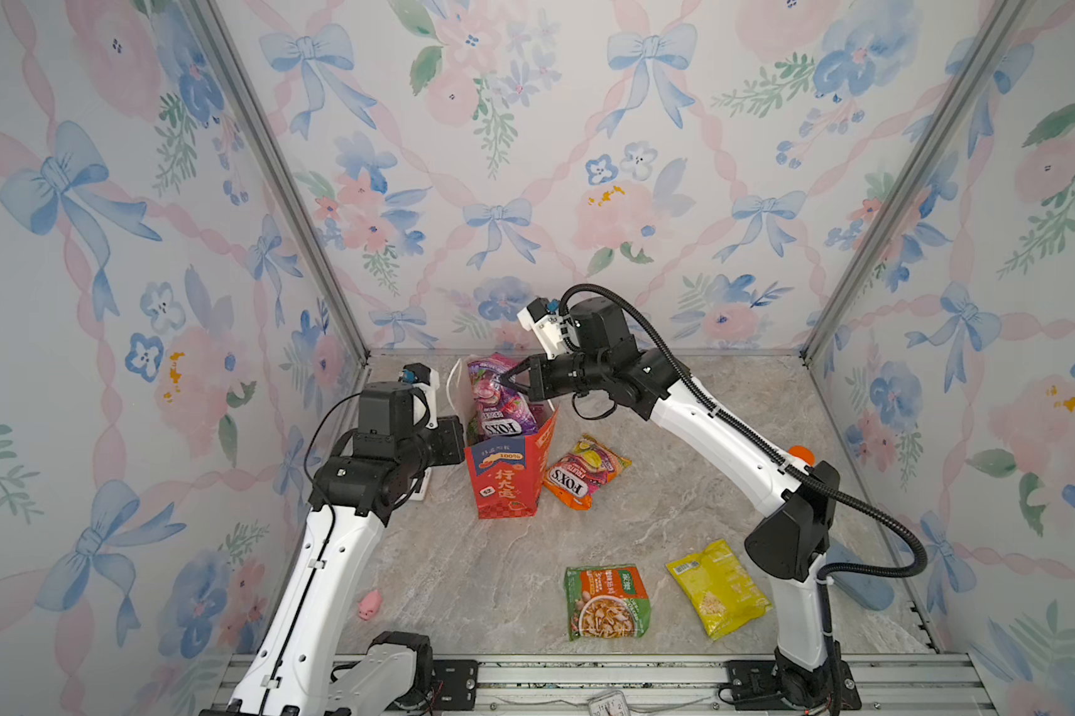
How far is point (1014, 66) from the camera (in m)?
0.710
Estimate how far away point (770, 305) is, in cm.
115.6
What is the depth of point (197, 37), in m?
0.710
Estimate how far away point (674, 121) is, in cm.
85.1
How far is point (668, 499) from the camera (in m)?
0.969
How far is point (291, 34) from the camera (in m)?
0.744
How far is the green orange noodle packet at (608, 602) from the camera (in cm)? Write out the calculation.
True size ≈ 14.5 cm
Edges: (567, 603), (648, 600)
Size in the image = √((648 - 567)² + (603 - 600)²) = 81 px
Focal length ≈ 470 px
Distance from the camera = focal length · true size / size in the image = 470 · 14.5 / 81 = 84.1 cm
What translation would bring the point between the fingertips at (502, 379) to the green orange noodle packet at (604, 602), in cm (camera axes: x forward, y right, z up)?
8.6, 17.1, -39.1
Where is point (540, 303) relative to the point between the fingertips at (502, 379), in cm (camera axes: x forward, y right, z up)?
-5.9, 6.3, 10.9
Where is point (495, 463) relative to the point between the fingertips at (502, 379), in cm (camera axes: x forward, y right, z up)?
5.1, -1.8, -14.0
